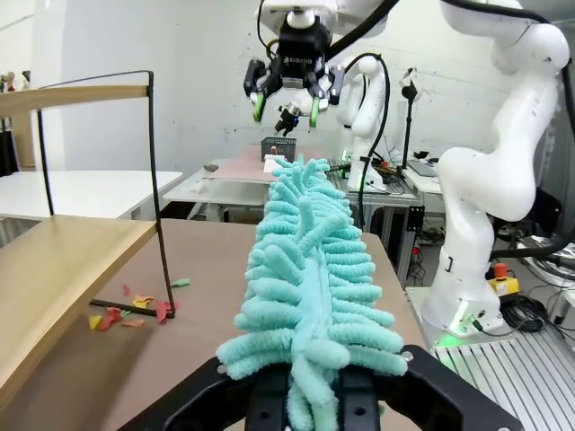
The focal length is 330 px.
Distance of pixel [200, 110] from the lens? Roughly 313.0 cm from the viewpoint.
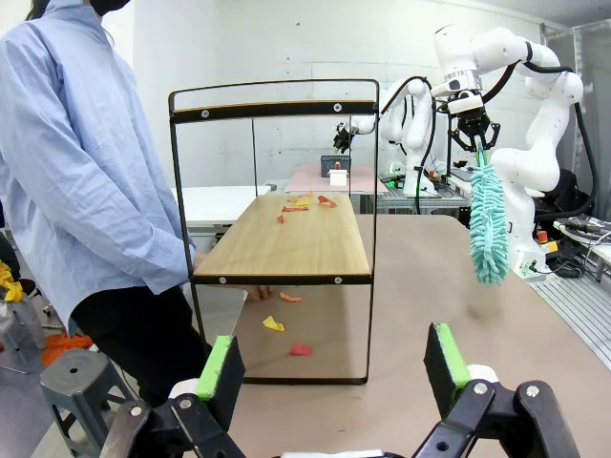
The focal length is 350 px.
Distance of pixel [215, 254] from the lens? Roughly 43.0 cm from the viewpoint.
